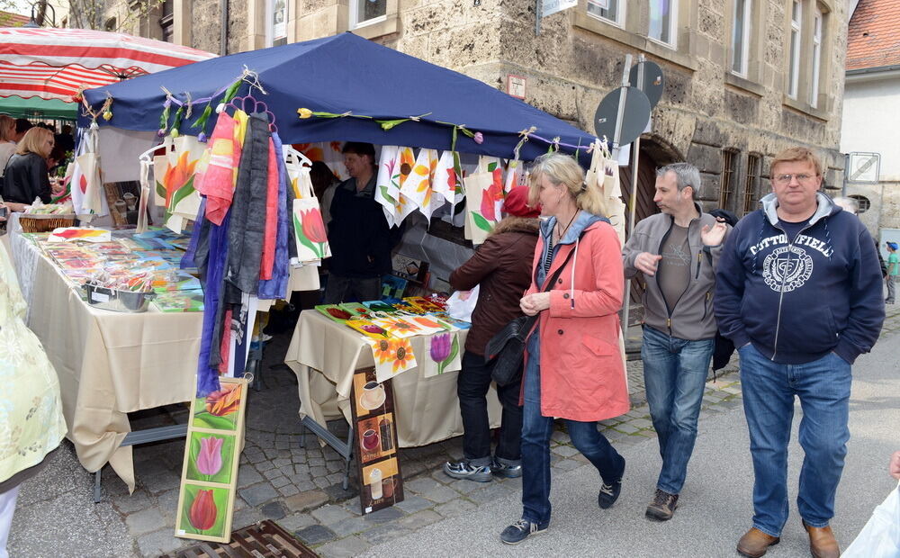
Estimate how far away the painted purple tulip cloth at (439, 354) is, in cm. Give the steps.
Opposite edges: (442, 332), (442, 374)
Actual span ≈ 24.8 cm
Span in pixels = 374 - 332 = 42 px
Focal length ≈ 680 px
Distance = focal length × actual span / span in pixels = 680 × 24.8 / 42 = 401.5 cm
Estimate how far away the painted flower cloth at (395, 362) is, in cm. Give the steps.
Opposite edges: (375, 338), (384, 381)
Actual span ≈ 23.6 cm
Span in pixels = √((384 - 375)² + (381 - 338)²) = 44 px
Distance = focal length × actual span / span in pixels = 680 × 23.6 / 44 = 364.7 cm
